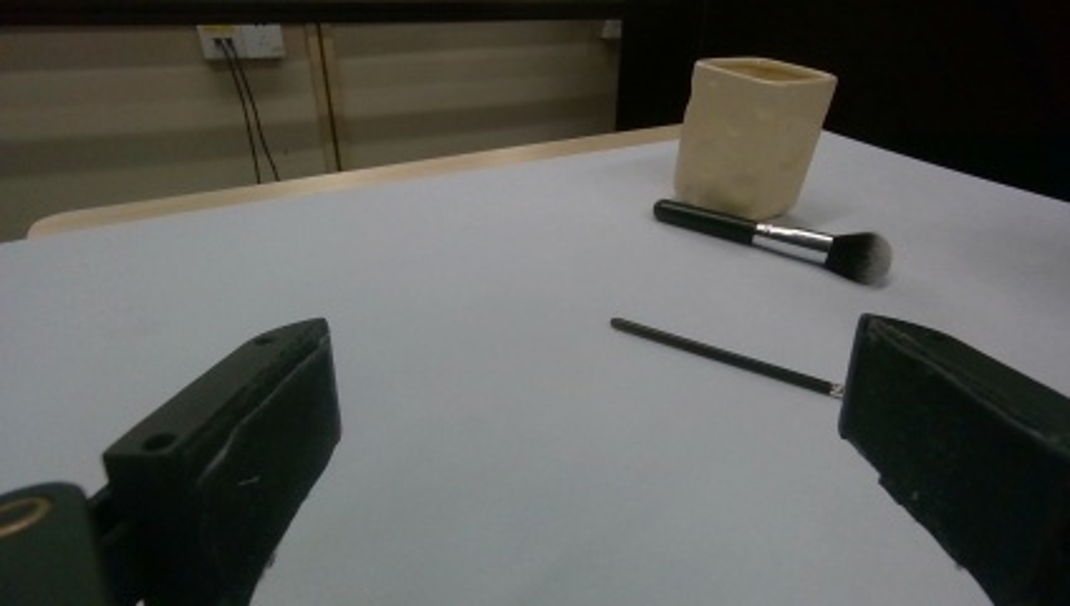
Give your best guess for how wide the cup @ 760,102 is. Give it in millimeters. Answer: roughly 96 millimeters
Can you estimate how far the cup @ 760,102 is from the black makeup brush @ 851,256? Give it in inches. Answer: Somewhere around 4.7 inches.
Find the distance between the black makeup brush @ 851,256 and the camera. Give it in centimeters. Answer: Around 36.1 centimeters.
